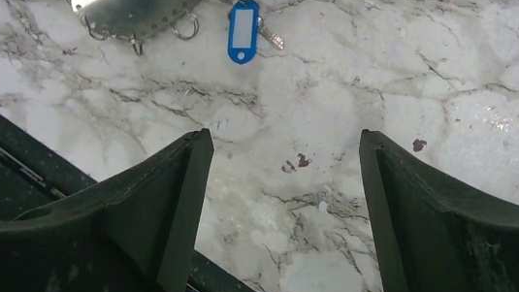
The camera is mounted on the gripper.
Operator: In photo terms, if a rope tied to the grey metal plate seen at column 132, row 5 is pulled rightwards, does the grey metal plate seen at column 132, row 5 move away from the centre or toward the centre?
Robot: toward the centre
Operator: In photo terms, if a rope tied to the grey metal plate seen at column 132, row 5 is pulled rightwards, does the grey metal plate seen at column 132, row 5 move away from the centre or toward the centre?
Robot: toward the centre
